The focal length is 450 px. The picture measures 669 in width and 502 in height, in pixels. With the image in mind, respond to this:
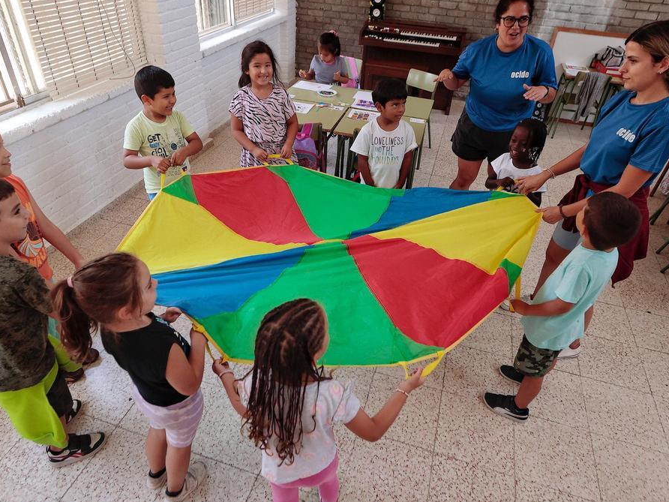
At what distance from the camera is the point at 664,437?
7.35 feet

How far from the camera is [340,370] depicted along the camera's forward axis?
7.86 feet

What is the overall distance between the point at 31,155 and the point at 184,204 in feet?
4.34

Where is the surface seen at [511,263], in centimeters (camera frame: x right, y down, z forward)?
(78, 6, 208)

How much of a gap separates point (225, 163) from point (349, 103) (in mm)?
1409

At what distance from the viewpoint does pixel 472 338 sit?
2.67m

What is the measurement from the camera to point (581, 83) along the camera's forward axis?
5.50 metres

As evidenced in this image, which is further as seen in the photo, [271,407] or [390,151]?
[390,151]

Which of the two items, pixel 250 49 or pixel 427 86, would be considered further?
pixel 427 86

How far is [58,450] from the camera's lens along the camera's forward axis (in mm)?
1807

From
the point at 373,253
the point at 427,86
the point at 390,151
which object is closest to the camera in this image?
the point at 373,253

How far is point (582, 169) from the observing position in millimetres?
2294

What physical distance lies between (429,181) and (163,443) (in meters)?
3.27

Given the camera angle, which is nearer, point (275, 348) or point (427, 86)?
point (275, 348)

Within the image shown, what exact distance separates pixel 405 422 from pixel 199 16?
4.72 meters

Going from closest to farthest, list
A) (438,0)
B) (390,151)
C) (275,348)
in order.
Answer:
(275,348), (390,151), (438,0)

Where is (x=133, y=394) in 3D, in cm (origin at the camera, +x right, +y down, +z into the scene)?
(-102, 72, 216)

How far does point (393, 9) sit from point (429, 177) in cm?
301

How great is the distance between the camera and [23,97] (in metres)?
2.84

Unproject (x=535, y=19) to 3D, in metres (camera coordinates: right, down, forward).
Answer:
(2.42, -2.80, 5.66)

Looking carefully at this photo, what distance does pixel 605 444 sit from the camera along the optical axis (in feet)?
7.13

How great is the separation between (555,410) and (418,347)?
0.98 m

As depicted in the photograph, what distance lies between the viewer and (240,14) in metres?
5.51
